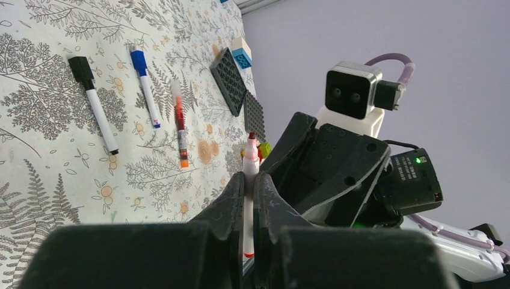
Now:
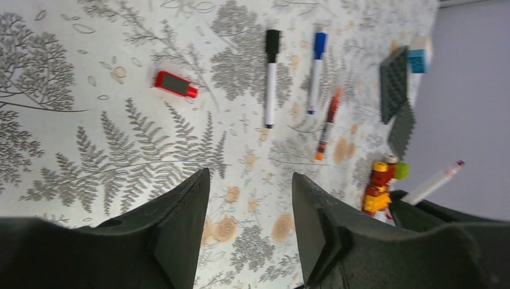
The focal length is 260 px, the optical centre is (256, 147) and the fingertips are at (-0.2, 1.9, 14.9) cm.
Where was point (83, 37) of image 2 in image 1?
out of view
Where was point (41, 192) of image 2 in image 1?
out of view
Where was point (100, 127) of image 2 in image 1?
out of view
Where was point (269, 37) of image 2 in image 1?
[74, 65]
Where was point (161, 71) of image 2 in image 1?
out of view
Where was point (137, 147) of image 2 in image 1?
out of view
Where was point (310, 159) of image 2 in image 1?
[176, 170]
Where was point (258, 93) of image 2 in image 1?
[86, 124]
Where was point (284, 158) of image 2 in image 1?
[147, 178]
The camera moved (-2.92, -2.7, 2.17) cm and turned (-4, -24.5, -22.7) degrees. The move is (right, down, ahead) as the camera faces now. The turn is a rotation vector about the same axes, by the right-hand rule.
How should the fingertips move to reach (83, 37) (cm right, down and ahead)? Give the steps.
In image 1: out of view, so can't triangulate
Depth by eye ≈ 16.3 cm
Right of the camera ≈ -11.0 cm
Down from the camera ≈ -7.0 cm
From the fingertips = (right, down, depth) − fingertips = (-11.0, -7.0, 16.3) − (-0.2, 1.9, 14.9) = (-10.8, -8.9, 1.4) cm
Between the fingers? no
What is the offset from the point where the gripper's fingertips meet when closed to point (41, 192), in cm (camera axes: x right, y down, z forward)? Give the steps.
In image 1: out of view, so can't triangulate
Depth by eye ≈ 16.2 cm
Right of the camera ≈ -13.6 cm
Down from the camera ≈ 2.9 cm
From the fingertips = (right, down, depth) − fingertips = (-13.6, 2.9, 16.2) − (-0.2, 1.9, 14.9) = (-13.4, 1.0, 1.3) cm
Between the fingers? no
